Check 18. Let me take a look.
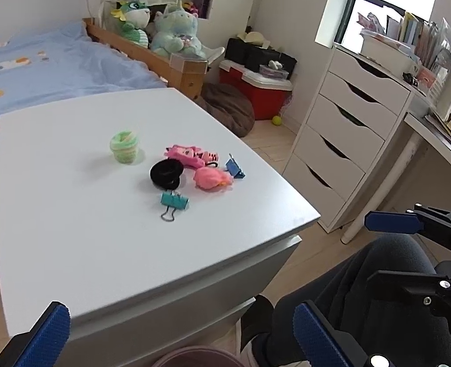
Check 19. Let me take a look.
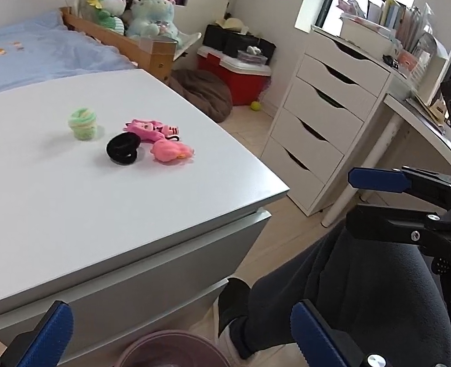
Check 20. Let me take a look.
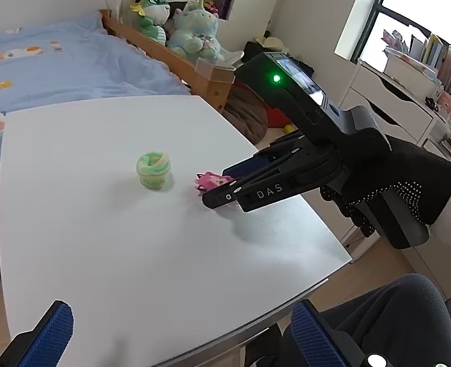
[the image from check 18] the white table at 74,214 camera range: 22.4 cm
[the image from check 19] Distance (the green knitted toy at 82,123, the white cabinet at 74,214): 11.2 cm
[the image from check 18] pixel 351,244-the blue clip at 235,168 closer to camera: the blue clip at 235,168
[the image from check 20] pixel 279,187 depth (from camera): 19.5 cm
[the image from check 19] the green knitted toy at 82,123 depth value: 25.7 cm
